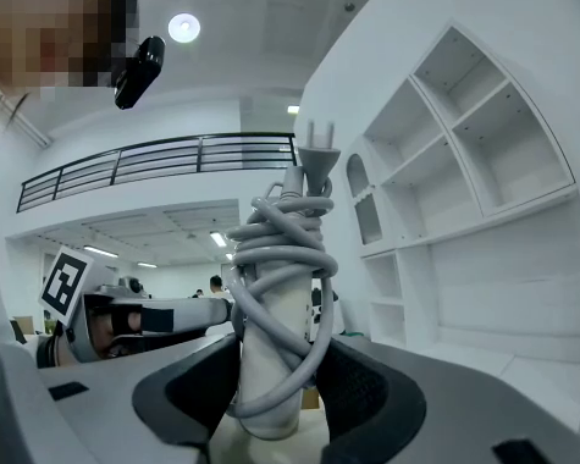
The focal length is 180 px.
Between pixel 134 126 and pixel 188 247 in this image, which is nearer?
pixel 134 126

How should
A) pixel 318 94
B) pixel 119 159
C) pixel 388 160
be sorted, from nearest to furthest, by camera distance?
pixel 388 160
pixel 318 94
pixel 119 159

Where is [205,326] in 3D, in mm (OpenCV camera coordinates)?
(-78, 87, 148)

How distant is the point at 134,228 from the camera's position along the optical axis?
2.75 m

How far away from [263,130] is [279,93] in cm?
76.9

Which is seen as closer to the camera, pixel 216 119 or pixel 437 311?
pixel 437 311

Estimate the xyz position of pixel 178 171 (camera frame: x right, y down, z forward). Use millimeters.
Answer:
(-1573, -894, 2356)

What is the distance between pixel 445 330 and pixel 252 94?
409.6 cm

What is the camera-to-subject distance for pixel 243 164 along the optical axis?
265.4 cm

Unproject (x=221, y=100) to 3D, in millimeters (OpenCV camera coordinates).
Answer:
(-1248, -2505, 3011)

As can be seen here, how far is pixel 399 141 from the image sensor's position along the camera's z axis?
3.108 ft

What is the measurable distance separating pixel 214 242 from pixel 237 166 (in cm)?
208.7

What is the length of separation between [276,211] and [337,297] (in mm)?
1657

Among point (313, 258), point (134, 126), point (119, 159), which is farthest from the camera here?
point (134, 126)

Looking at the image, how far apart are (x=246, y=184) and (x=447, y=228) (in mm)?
2182

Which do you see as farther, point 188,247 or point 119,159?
point 188,247

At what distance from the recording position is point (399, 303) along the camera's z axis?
0.76m

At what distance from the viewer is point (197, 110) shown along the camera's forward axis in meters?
2.90

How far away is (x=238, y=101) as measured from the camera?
10.177 ft

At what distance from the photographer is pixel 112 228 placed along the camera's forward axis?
2.54 m

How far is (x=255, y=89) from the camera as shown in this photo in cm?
294.9

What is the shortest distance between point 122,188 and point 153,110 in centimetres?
189.5

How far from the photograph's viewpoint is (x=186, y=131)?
107.91 inches
